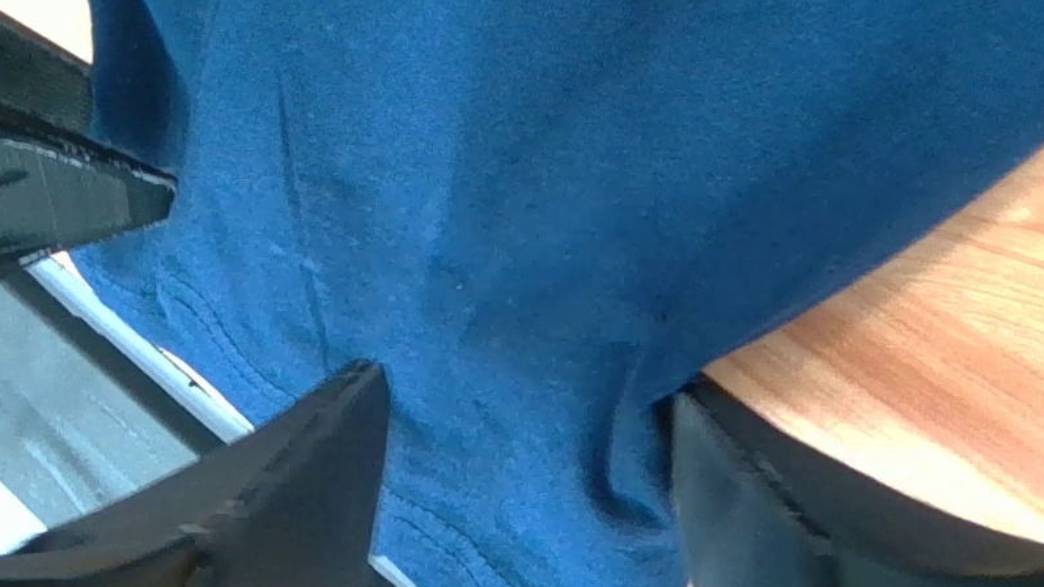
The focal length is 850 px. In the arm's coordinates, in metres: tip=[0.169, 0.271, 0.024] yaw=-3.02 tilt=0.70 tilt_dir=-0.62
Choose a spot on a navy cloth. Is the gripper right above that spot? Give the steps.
Navy cloth: pixel (560, 77)
Going straight down, the gripper lands at: (556, 360)
Error right in the picture ≈ 0.000 m
Error up in the picture ≈ 0.052 m
Picture right, in the arm's axes = (cos(yaw), sin(yaw)) = (cos(-3.02), sin(-3.02)) = (-0.993, -0.121)
Picture up, in the arm's axes = (-sin(yaw), cos(yaw)) = (0.121, -0.993)
Move = error right * picture right + error up * picture up = 0.000 * (-0.993, -0.121) + 0.052 * (0.121, -0.993) = (0.006, -0.052) m
Target = tip + move = (0.169, 0.271) + (0.006, -0.052) = (0.175, 0.219) m
Length of the move = sqrt(0.006^2 + (-0.052)^2) = 0.052 m
Lined up (within 0.02 m)? 0.052 >= 0.02, so no
